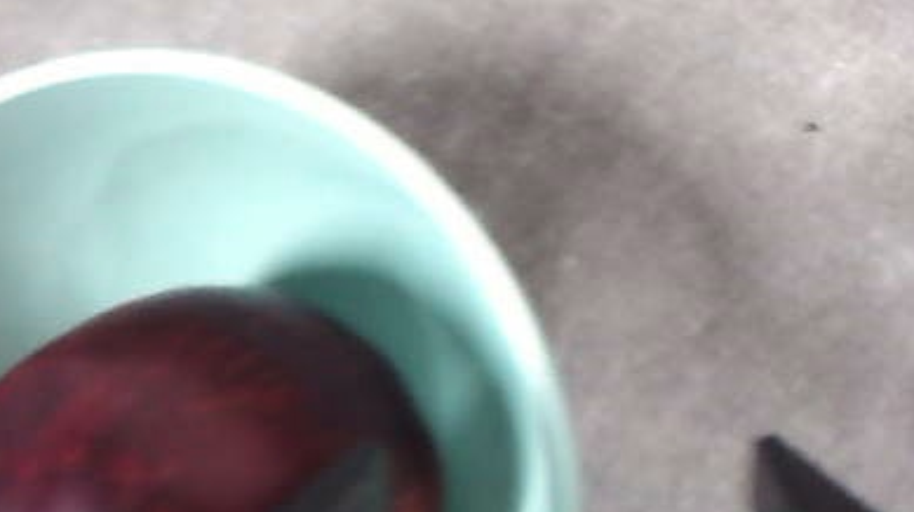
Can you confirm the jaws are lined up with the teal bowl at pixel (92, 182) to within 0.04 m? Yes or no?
no
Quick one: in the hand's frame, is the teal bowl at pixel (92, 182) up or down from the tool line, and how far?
up 0.022 m
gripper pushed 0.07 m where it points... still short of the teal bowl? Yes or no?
no
